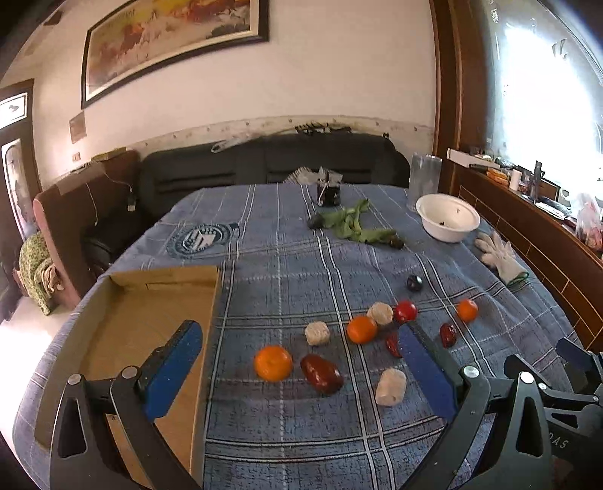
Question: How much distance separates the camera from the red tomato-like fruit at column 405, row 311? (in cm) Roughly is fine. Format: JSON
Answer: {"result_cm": 25}

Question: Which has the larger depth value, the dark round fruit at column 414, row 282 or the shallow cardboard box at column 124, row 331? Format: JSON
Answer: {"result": "dark round fruit"}

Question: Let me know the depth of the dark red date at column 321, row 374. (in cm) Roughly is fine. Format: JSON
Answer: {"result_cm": 18}

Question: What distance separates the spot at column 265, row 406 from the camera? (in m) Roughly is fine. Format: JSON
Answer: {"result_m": 0.18}

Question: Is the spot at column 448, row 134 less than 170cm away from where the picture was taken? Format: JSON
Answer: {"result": true}

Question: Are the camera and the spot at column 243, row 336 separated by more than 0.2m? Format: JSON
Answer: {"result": true}

